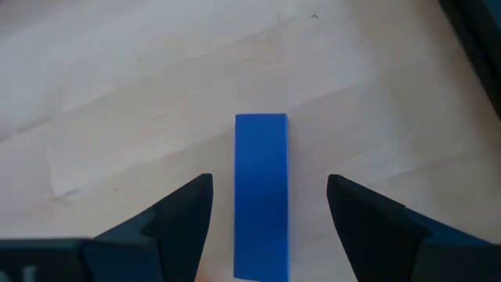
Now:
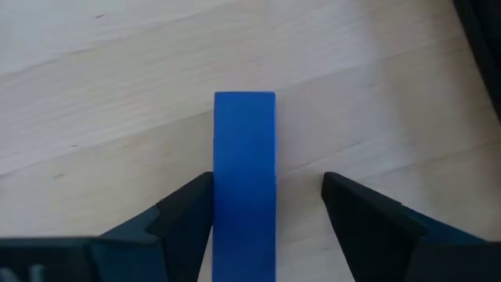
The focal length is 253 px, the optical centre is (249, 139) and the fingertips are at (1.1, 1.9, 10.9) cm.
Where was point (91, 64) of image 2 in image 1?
[136, 96]
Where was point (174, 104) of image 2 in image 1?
[205, 126]
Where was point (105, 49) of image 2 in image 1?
[146, 83]
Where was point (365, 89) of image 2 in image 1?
[368, 103]
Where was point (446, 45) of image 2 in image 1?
[444, 56]
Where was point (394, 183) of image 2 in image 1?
[401, 186]
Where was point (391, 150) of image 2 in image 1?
[395, 156]
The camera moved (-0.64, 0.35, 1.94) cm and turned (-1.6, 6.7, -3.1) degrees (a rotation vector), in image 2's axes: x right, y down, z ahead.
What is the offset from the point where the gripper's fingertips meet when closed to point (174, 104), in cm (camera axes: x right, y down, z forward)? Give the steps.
In image 1: (205, 126)
Lens distortion: small
With the camera's turn undone = (205, 126) rotated by (1.6, -6.7, 3.1) degrees = (175, 115)
Disparity in y = 115 - 104 = 11 px
Pixels from centre = 115 - 139 = -24 px
Depth = (focal length * move down - pixels from centre * move ahead) / disparity = (253 * 0.35 - (-24) * 1.94) / 11 = (88.55 - (-46.56)) / 11 = 135.11 / 11 = 12.3 cm
Right of the camera = (x - centre x) * depth / focal length = (174 - 249) * 12.3 / 253 = -3.6 cm
Down from the camera = (y - centre y) * depth / focal length = (104 - 139) * 12.3 / 253 = -1.7 cm
Offset = (right, down, depth) - fingertips = (-3.6, -1.7, 12.3) - (1.1, 1.9, 10.9) = (-4.7, -3.6, 1.4) cm
Between the fingers? no
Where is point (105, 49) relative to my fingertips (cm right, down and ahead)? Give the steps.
In image 1: (146, 83)
Lens distortion: small, but there's too little parallax to triangulate reliably
Depth ≈ 12.4 cm
Right of the camera = (x - centre x) * depth / focal length = (105 - 249) * 12.4 / 253 = -7.1 cm
Down from the camera = (y - centre y) * depth / focal length = (49 - 139) * 12.4 / 253 = -4.4 cm
Offset = (right, down, depth) - fingertips = (-7.1, -4.4, 12.4) - (1.1, 1.9, 10.9) = (-8.2, -6.3, 1.5) cm
Between the fingers? no
